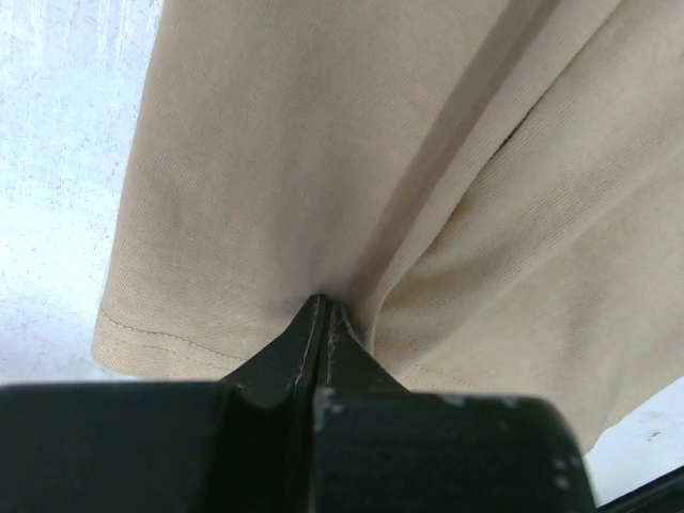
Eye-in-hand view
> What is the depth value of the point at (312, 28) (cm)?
Approximately 9.8 centimetres
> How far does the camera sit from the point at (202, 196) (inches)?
Approximately 4.8 inches
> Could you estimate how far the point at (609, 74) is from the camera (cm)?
Approximately 10.2 centimetres
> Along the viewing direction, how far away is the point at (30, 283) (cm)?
Approximately 15.1 centimetres
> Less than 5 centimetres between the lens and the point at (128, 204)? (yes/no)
No
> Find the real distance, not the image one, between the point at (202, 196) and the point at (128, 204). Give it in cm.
Approximately 2.2 centimetres
